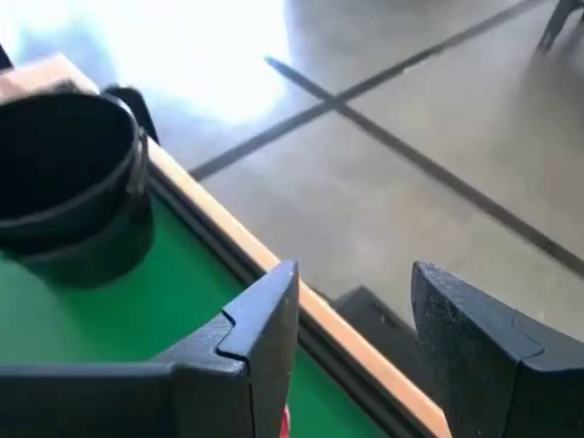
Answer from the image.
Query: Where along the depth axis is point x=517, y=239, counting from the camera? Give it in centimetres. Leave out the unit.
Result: 138.4
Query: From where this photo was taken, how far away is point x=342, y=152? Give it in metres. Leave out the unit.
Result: 1.683
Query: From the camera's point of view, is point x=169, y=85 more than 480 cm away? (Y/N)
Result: N
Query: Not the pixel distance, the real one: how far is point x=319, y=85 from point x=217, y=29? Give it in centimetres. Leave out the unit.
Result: 83.3
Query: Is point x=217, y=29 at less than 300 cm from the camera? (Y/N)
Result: Y
